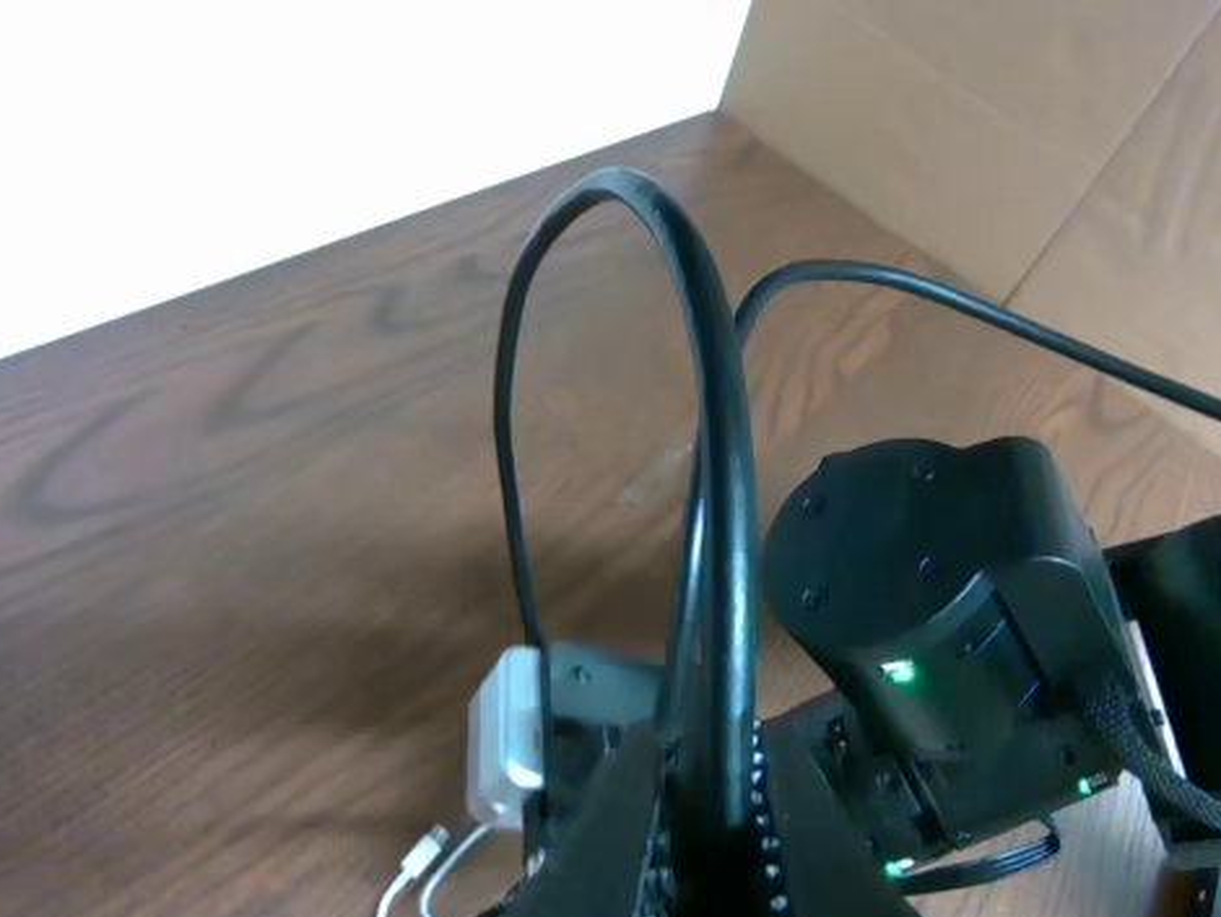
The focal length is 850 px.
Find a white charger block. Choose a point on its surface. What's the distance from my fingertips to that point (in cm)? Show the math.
Where the fingertips would meet: pixel (704, 766), depth ≈ 9.5 cm
White charger block: pixel (507, 731), depth ≈ 20.9 cm
Forward = object depth − fingertip depth = 20.9 − 9.5 = 11.4 cm
Right of the fingertips ≈ -5.0 cm
Down from the fingertips ≈ 3.2 cm
Total distance = √(forward² + right² + down²) = √(11.4² + (-5.0)² + 3.2²) = 12.9 cm
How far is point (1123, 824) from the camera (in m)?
0.541
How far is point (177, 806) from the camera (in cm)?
37.5
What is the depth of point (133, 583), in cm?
43.1
